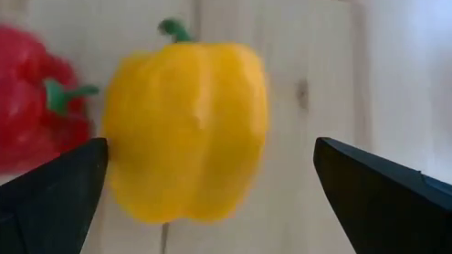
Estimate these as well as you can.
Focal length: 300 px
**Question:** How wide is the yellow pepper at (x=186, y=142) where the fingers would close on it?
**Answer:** 63 millimetres.

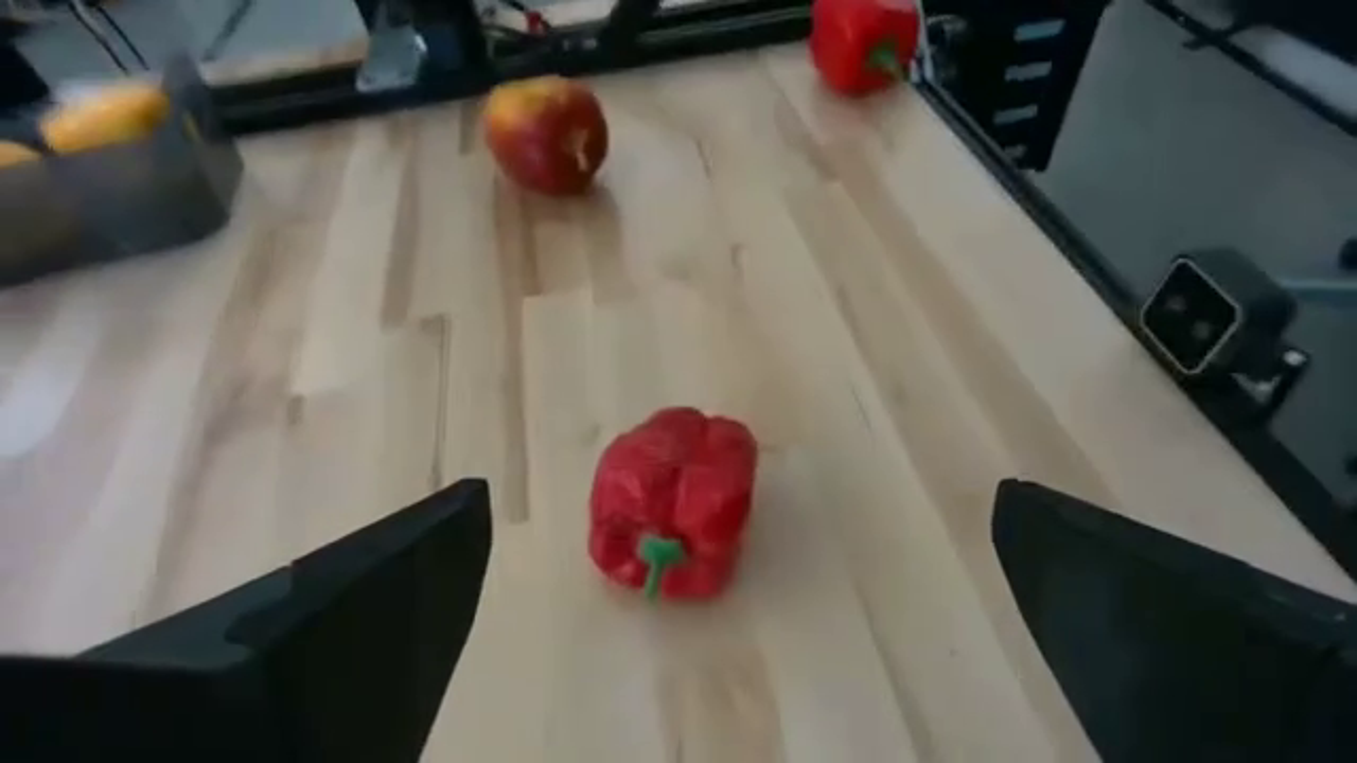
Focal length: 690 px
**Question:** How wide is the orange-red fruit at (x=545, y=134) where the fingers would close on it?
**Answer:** 82 millimetres.

